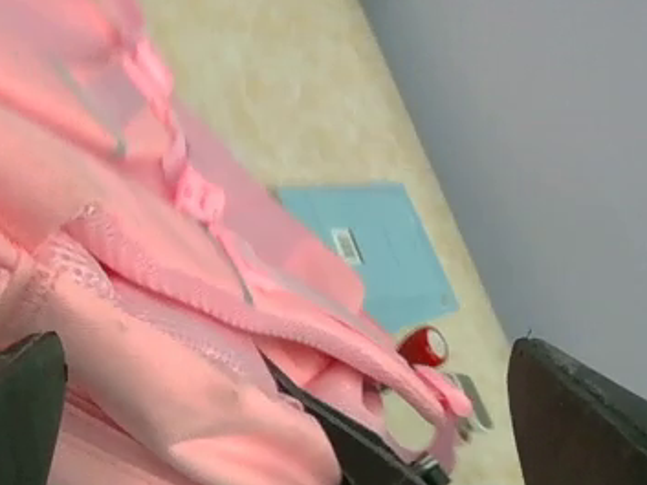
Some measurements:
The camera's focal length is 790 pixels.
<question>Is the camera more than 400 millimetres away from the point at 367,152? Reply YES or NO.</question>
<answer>YES</answer>
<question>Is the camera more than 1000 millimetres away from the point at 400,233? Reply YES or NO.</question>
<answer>NO</answer>
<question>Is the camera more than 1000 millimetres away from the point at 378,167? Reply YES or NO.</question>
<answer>NO</answer>
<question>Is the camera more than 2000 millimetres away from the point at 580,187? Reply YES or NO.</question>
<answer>NO</answer>
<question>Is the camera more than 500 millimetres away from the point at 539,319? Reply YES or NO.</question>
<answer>YES</answer>
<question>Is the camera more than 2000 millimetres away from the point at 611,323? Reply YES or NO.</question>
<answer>NO</answer>
